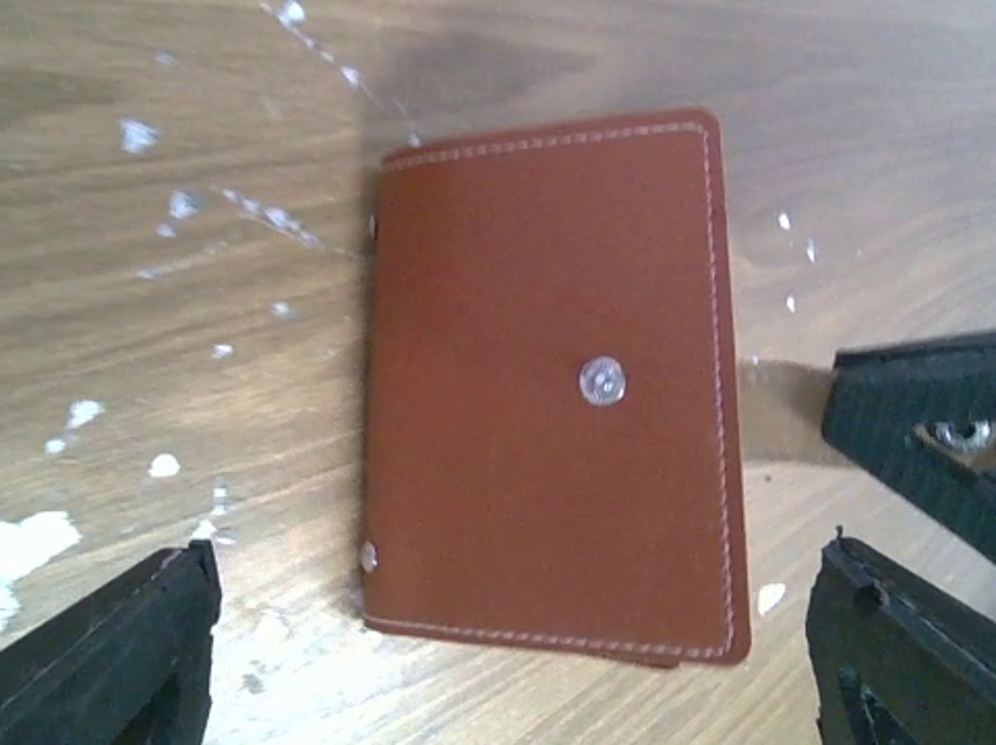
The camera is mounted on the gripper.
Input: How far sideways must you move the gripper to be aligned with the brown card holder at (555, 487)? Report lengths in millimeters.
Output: Just about 9 mm to the right.
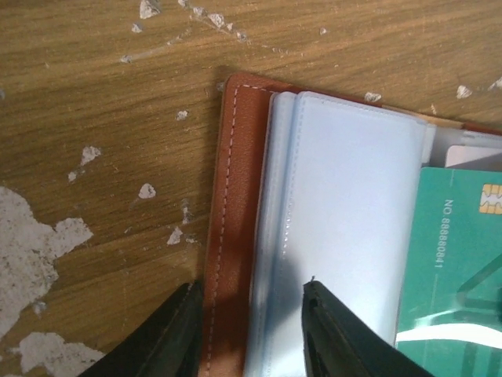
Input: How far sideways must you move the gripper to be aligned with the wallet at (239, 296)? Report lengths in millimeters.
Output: Just about 4 mm to the left.
